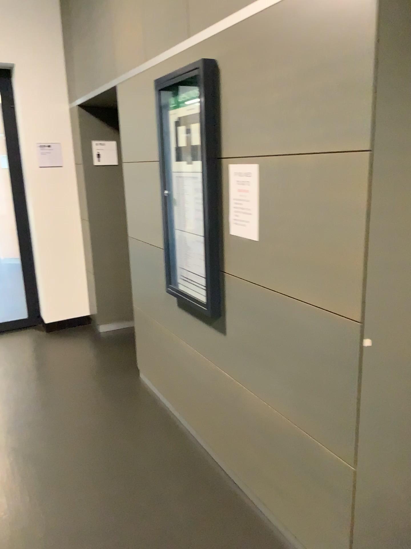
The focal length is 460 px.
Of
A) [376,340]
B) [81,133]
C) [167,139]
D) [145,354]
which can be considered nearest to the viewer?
[376,340]

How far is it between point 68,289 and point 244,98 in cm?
323

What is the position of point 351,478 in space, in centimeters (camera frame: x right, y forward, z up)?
(49, 154, -71)

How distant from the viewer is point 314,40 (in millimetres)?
1393

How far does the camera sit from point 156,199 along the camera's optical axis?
2.66 m

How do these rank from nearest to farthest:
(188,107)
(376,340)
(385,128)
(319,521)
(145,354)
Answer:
1. (385,128)
2. (376,340)
3. (319,521)
4. (188,107)
5. (145,354)

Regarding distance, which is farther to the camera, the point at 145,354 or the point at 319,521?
the point at 145,354

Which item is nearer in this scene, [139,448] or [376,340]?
[376,340]

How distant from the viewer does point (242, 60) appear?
176 centimetres

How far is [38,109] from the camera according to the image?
164 inches

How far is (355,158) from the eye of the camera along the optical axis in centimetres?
132

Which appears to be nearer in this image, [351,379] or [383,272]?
[383,272]

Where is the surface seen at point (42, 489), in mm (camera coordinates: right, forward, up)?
(-813, 2291, -1106)

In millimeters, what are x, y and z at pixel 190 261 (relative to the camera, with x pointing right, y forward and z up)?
(-74, 2393, 36)

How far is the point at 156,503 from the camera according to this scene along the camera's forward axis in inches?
85.5

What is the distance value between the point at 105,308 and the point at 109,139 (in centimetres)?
162

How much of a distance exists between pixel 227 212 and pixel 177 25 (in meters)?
0.92

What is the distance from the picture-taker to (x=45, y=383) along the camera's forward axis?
3393mm

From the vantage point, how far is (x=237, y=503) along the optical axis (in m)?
2.16

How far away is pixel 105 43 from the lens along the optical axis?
3.10 metres

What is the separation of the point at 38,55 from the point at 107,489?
3572 millimetres

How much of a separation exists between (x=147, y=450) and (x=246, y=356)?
3.21ft

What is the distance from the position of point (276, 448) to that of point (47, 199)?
3.33m
